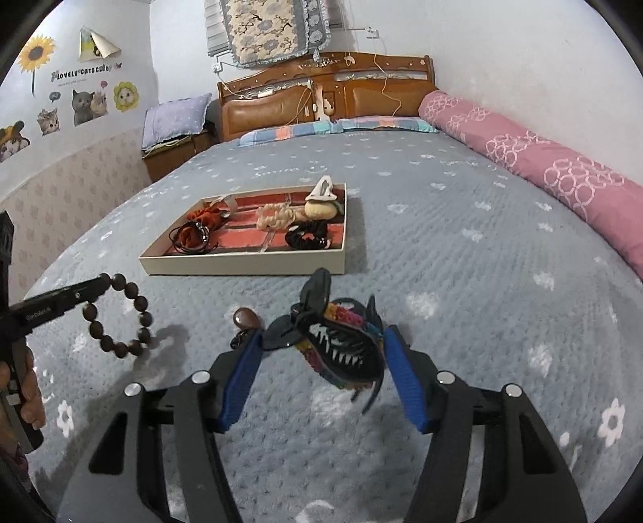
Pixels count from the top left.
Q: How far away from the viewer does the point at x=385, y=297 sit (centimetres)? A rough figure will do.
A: I'd estimate 26cm.
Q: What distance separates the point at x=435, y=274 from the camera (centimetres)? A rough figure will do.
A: Somewhere near 27cm.
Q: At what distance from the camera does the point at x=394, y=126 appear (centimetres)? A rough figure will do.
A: Roughly 131cm from the viewpoint.
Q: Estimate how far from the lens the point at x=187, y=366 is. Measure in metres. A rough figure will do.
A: I'd estimate 0.21m.
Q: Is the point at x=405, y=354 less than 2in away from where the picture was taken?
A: nope
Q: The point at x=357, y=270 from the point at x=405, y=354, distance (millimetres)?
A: 215mm or so.
